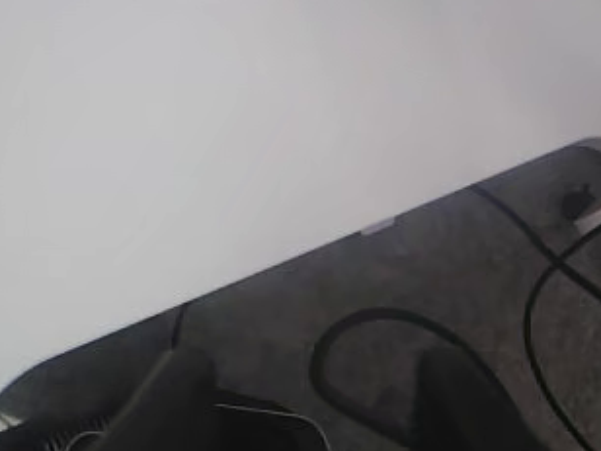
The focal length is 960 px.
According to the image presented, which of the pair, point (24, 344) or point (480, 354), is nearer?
point (24, 344)

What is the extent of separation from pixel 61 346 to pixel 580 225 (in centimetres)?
119.8

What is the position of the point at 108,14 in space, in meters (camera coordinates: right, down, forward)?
(-0.077, -0.084, 0.380)

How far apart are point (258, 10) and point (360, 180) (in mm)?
87

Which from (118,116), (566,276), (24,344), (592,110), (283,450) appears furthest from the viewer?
(566,276)

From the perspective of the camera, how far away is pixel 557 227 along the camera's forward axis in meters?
1.419

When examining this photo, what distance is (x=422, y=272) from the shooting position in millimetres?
1291

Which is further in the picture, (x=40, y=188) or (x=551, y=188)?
(x=551, y=188)

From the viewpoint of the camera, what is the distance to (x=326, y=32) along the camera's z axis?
0.430m

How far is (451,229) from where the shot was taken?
1328 mm

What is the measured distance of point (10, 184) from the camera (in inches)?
13.77

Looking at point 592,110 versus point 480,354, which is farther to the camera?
point 480,354

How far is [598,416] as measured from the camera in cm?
139.4

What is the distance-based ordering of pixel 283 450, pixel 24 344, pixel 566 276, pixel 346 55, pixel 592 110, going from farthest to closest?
1. pixel 566 276
2. pixel 283 450
3. pixel 592 110
4. pixel 346 55
5. pixel 24 344

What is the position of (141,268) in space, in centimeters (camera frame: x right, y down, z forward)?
(-6.1, 1.6, 36.8)

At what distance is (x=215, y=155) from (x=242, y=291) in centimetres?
77.3

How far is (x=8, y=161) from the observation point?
0.351 metres

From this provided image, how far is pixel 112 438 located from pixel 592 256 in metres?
1.421

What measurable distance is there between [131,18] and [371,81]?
0.115 metres

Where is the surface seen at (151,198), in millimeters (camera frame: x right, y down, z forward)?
(-58, -11, 375)

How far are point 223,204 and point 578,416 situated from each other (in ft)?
3.638

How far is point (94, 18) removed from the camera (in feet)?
1.237

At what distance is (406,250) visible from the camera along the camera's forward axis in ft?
4.218
